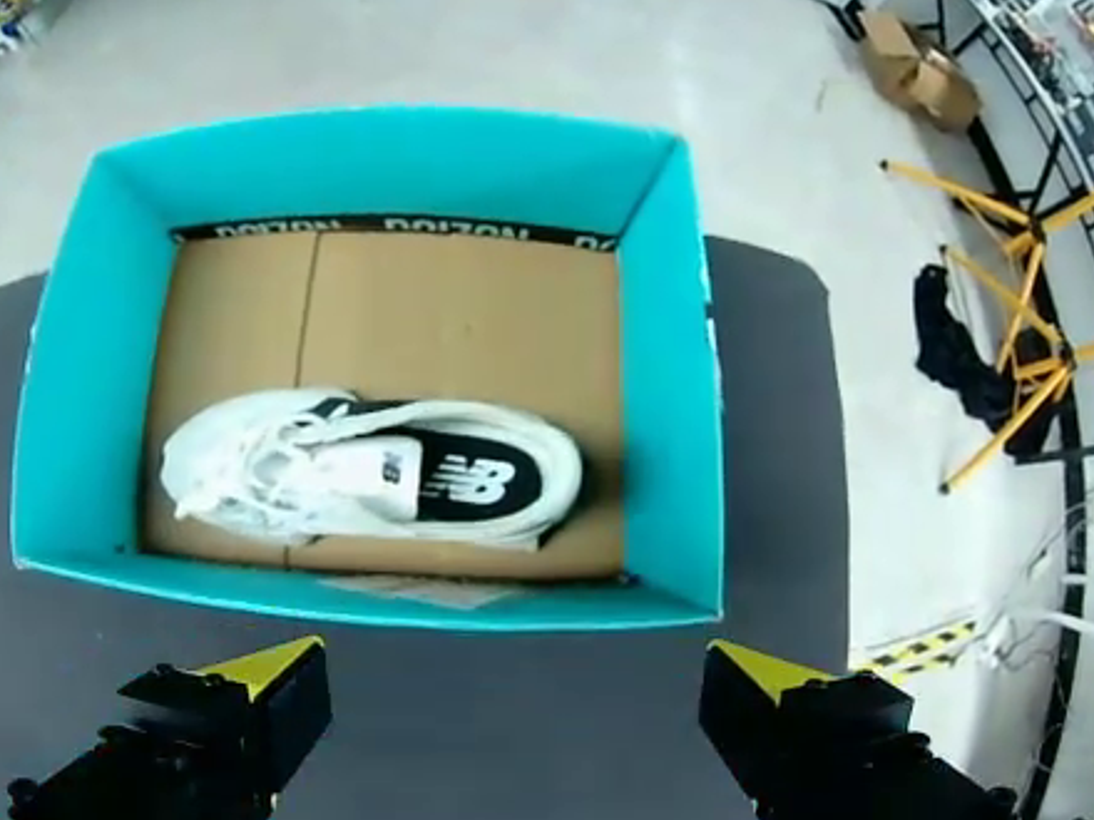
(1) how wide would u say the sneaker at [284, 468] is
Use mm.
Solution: 76 mm
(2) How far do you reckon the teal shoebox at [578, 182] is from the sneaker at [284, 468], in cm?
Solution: 26.9 cm
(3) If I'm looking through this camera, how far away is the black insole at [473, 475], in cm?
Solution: 33.5 cm
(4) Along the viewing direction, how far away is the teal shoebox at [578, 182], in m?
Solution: 0.326 m
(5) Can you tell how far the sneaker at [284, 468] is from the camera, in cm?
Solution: 29.1 cm
